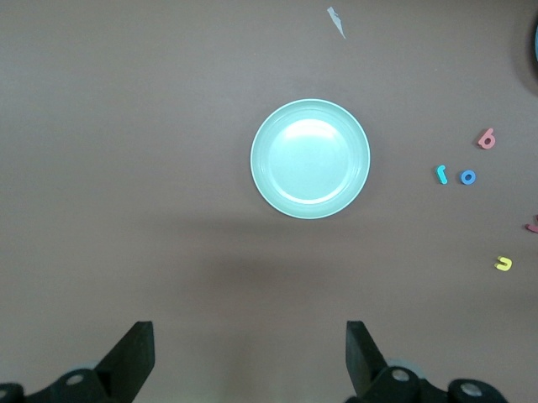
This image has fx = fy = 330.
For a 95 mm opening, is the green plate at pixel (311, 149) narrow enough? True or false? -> False
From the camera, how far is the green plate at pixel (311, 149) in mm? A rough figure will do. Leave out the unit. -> 555
